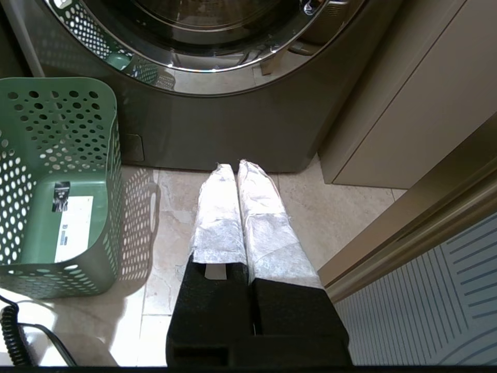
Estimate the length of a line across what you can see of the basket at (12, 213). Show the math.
Actual span ≈ 39.7 cm
Endpoints: (8, 78), (15, 291)
Span in the image = sqrt((15 - 8)^2 + (291 - 78)^2) = 213 px
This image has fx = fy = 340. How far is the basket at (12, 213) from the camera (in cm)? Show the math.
Distance from the camera = focal length * actual span / span in the image = 340 * 39.7 / 213 = 63.4 cm
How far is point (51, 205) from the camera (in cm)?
82.8
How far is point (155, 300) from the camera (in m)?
0.735
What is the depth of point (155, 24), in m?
0.567
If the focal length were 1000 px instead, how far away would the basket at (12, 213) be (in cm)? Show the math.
Distance from the camera = focal length * actual span / span in the image = 1000 * 39.7 / 213 = 186.4 cm
